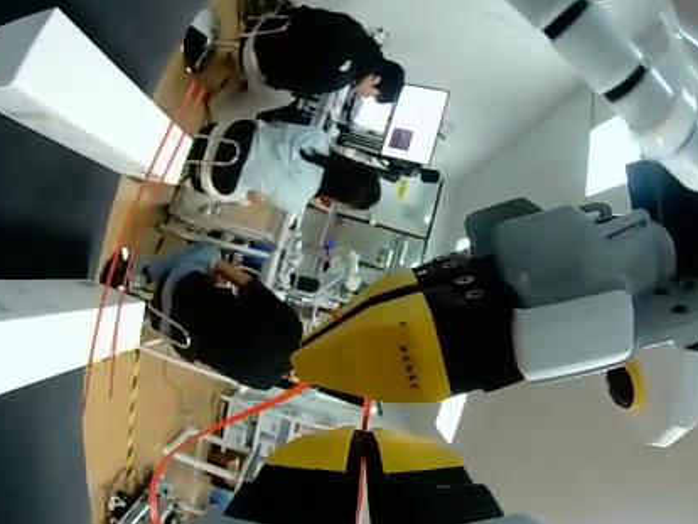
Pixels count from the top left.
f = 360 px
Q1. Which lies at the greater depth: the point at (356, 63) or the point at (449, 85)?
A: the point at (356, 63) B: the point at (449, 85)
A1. B

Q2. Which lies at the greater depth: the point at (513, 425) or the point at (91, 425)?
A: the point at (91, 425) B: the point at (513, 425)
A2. B

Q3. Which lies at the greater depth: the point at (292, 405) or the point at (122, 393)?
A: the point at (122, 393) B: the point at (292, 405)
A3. B

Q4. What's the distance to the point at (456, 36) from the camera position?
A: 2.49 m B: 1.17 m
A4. A

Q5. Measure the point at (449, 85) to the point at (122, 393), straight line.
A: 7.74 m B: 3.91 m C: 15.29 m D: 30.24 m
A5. B

